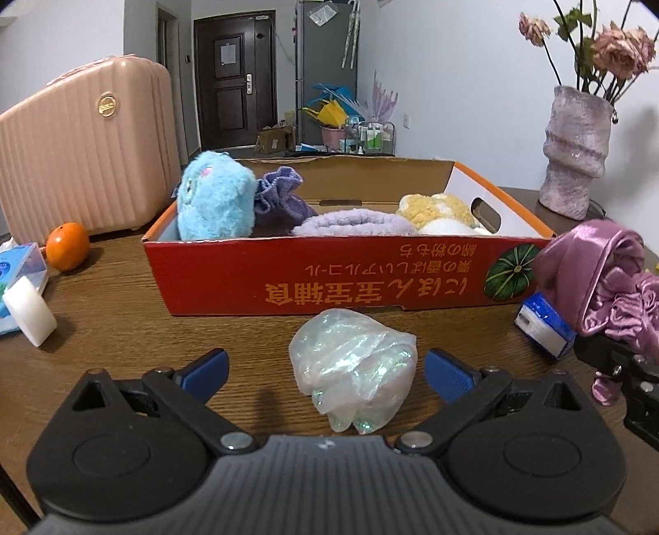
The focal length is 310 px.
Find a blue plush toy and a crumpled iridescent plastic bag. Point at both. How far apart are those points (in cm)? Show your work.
Blue plush toy: at (214, 201), depth ≈ 19.7 cm
Crumpled iridescent plastic bag: at (354, 368), depth ≈ 13.0 cm
Gap in the image plane ≈ 12.7 cm
Depth gap = 19.7 - 13.0 = 6.7 cm
Distance = √(gap in the image plane² + depth gap²) = √(12.7² + 6.7²) = 14.4 cm
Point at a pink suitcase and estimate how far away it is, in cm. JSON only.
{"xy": [82, 152], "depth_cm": 26.7}
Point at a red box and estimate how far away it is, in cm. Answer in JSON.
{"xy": [329, 280], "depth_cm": 21.3}
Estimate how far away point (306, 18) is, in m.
2.010
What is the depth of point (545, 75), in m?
0.576
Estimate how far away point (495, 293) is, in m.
0.233
